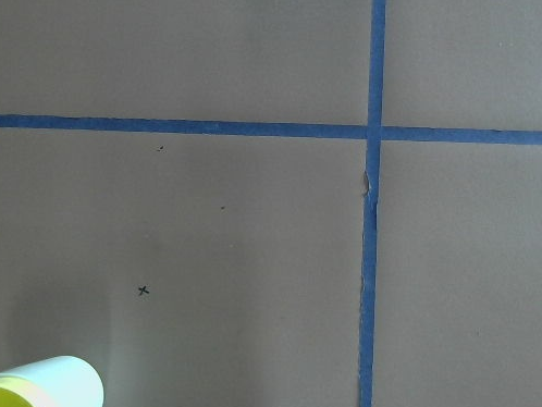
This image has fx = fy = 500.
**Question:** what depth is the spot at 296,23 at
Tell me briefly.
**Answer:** Depth: 375 millimetres.

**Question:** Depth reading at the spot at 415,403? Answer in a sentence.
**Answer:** The camera is 360 millimetres from the spot at 415,403.

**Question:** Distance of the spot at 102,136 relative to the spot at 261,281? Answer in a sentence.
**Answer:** I'd say 161 millimetres.

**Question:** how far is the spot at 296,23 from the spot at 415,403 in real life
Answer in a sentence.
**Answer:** They're about 289 millimetres apart.

